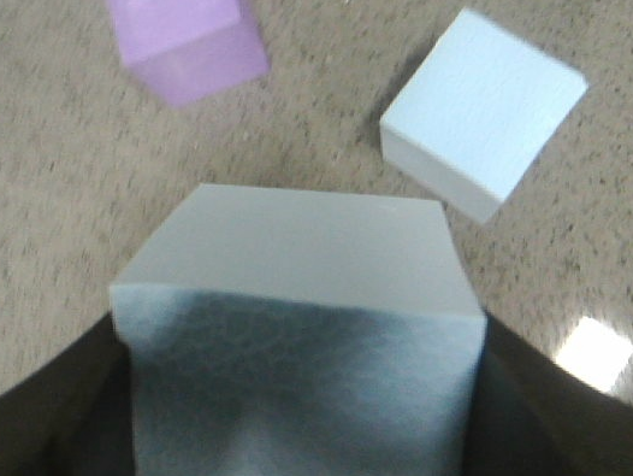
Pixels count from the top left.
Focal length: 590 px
[request] Depth ordering question: the surface at x=453, y=216 in front of the surface at x=392, y=225 relative to the camera?
[reply] No
[request] Quick sanity check: the surface at x=124, y=370 more than 7 cm out from the camera?
[reply] Yes
[request] At what distance from the camera does the surface at x=616, y=352 appear (centimetres)? A rough figure will do. Tell me briefly.
[reply] That's 28 cm.
[request] How much distance separates the camera from the surface at x=501, y=289 (centimetres)? A rough figure will do. Tell me briefly.
[reply] The depth is 29 cm.
[request] I want the depth gap: how far behind the surface at x=308, y=299 is the surface at x=15, y=330 (centimetres)? A rough figure will do. Tell me briefly.
[reply] It's 23 cm farther away.
